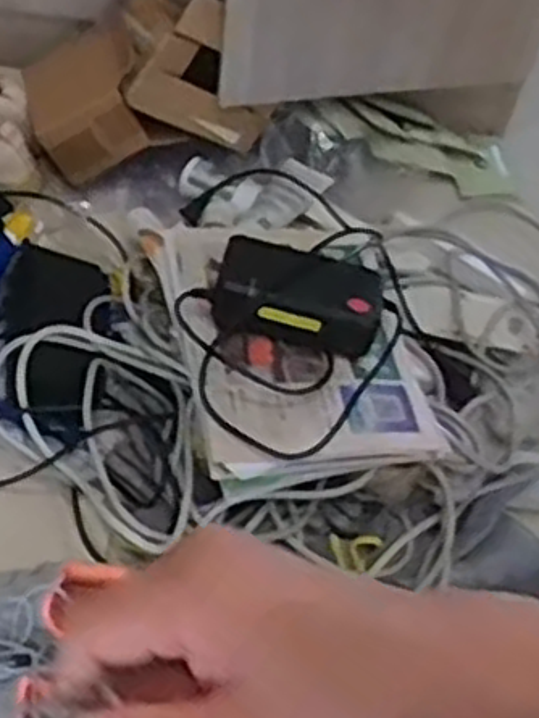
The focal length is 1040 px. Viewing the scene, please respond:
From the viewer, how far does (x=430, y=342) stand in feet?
3.69

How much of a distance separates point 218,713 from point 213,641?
0.079ft

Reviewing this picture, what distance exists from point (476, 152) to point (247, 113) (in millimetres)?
321

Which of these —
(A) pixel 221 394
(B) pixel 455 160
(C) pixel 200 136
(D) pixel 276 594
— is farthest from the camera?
(B) pixel 455 160

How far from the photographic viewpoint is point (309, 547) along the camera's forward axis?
94.1 centimetres

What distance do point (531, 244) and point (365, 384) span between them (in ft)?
1.52

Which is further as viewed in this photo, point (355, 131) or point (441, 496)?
point (355, 131)

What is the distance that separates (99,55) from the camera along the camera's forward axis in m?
1.13

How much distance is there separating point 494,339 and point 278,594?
87.7cm

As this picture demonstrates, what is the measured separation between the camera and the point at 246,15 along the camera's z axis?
1.20 meters

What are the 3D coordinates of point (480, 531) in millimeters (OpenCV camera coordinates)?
(200, 165, 1008)

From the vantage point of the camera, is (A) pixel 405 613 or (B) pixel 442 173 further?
(B) pixel 442 173

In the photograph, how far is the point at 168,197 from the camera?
1248mm

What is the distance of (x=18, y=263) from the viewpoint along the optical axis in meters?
1.08

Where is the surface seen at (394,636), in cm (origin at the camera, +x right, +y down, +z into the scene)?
(3.8, 8.4, 31.7)

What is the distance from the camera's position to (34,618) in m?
0.82

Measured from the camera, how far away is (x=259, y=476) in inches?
35.67

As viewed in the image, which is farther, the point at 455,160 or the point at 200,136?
the point at 455,160

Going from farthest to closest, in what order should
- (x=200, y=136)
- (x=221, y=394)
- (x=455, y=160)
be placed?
(x=455, y=160) → (x=200, y=136) → (x=221, y=394)

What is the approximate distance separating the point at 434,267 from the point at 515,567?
344mm

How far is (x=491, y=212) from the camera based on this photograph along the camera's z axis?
1.31 m

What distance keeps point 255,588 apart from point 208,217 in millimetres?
918

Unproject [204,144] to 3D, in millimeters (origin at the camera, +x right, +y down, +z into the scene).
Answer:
(-78, -255, 1233)
